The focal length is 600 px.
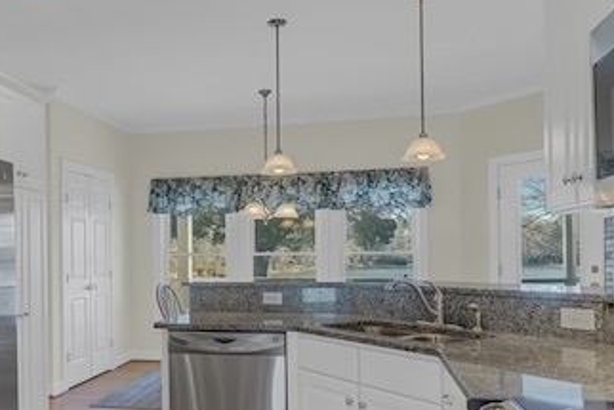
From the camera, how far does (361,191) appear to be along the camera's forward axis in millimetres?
6178

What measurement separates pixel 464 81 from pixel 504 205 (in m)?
1.25

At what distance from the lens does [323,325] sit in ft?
8.99

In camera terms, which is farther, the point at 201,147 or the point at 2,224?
the point at 201,147

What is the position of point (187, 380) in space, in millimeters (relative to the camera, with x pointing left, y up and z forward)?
(579, -852, 2779)

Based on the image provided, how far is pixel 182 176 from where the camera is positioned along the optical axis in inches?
256

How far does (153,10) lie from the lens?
342cm

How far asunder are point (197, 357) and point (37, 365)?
4.46ft

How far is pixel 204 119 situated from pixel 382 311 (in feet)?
12.1

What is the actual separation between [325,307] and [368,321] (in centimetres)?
34

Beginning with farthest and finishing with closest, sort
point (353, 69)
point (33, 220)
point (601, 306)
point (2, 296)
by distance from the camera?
point (353, 69) > point (33, 220) > point (2, 296) > point (601, 306)

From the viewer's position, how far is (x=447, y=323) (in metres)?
2.84

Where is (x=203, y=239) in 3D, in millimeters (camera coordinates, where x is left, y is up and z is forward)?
(1168, -387, 6543)

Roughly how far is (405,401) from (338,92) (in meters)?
3.61

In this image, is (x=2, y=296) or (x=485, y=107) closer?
(x=2, y=296)

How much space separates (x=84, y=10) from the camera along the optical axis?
11.0 feet

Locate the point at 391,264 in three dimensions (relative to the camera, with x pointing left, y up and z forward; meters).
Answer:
(-0.84, -0.63, 6.30)

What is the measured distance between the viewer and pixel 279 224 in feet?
21.1

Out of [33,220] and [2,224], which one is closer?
[2,224]

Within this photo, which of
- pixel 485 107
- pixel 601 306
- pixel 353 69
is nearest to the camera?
pixel 601 306

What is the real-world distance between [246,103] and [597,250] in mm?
3075

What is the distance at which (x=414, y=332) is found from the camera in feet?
9.04

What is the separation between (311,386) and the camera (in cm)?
263
